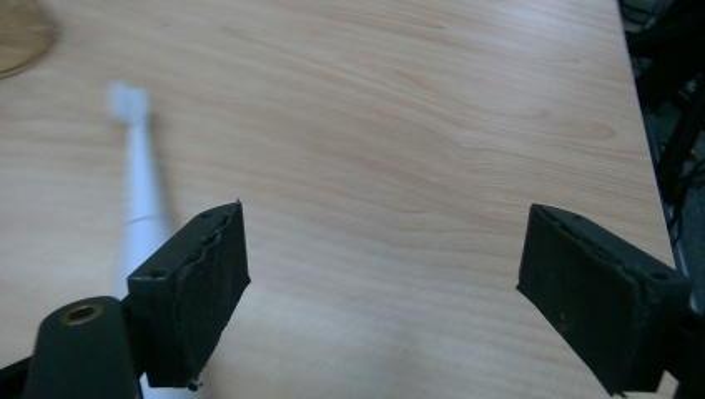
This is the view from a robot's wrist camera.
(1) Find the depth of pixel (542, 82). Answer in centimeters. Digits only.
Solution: 24.1
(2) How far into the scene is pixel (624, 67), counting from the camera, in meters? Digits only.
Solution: 0.259
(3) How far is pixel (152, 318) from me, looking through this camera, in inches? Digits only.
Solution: 2.5
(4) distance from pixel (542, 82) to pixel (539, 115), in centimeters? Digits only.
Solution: 3.3
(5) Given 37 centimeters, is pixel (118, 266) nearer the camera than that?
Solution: yes
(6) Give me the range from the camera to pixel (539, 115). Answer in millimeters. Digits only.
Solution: 225
